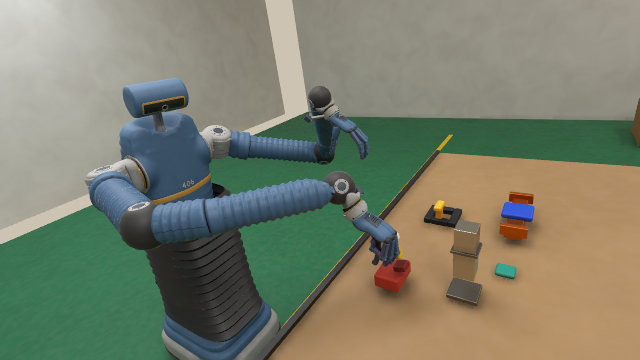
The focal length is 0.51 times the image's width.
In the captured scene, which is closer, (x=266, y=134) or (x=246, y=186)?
(x=246, y=186)

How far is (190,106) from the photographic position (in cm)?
534.2

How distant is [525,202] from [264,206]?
929mm

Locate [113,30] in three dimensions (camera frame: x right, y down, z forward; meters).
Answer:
(-2.656, -1.923, 4.301)

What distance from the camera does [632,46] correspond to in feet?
12.52

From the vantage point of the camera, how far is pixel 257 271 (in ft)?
7.71

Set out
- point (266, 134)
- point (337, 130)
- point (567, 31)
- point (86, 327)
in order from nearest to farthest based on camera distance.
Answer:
point (337, 130) → point (86, 327) → point (567, 31) → point (266, 134)

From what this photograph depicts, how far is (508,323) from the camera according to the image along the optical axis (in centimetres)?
78.1

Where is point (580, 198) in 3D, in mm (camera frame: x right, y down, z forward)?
(955, 68, 1225)

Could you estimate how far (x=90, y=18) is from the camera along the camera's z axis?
4.08m

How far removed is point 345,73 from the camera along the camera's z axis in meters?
5.92

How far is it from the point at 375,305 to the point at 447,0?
495.6 centimetres

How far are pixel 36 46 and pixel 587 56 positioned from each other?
6387 mm

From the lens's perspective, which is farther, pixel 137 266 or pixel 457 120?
pixel 457 120

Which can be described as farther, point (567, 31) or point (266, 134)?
point (266, 134)

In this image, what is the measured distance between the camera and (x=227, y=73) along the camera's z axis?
586.7 centimetres

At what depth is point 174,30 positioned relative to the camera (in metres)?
4.98

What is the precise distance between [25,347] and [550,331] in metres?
2.66

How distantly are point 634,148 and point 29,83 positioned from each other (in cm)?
639.7

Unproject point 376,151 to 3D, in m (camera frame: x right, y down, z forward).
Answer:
(0.725, -0.366, 4.291)

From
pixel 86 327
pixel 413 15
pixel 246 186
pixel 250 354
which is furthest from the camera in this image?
pixel 413 15

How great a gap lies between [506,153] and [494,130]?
0.88m

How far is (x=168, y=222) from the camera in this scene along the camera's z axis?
2.510 feet
